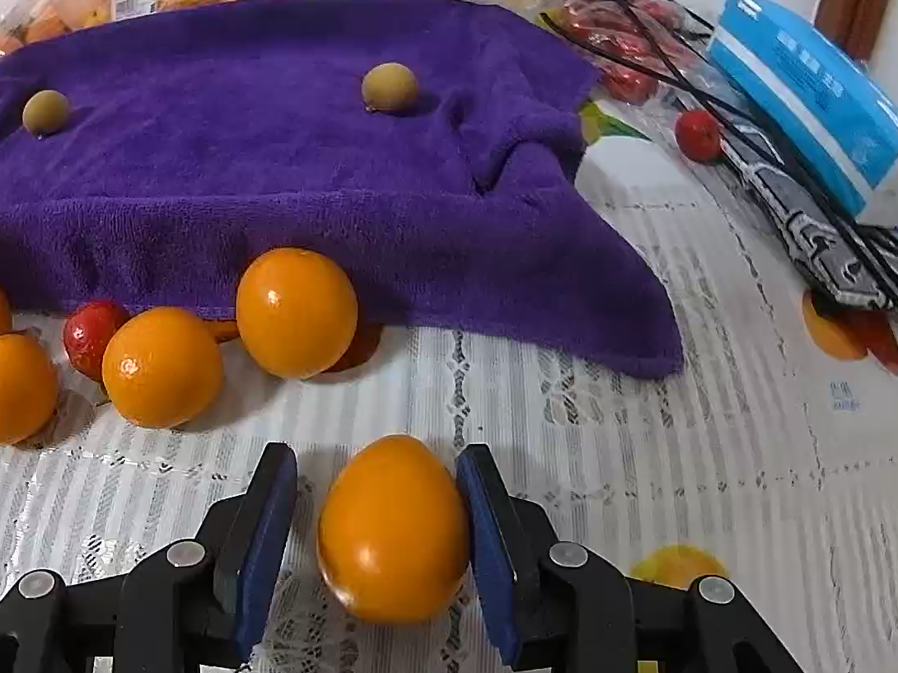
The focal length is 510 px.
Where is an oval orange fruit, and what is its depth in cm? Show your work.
Position in the image: (295, 310)
Edges: (296, 249), (296, 378)
Size in the image = 378 − 249 = 129 px
True size ≈ 3.3 cm
Distance from the camera = focal length × true size ÷ size in the image = 510 × 3.3 ÷ 129 = 13.0 cm
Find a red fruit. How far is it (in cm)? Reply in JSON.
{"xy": [89, 329], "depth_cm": 13.0}
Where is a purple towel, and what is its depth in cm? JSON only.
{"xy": [217, 139], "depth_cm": 21.1}
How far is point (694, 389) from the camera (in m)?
0.136
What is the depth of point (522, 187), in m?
0.140
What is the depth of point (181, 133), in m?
0.216
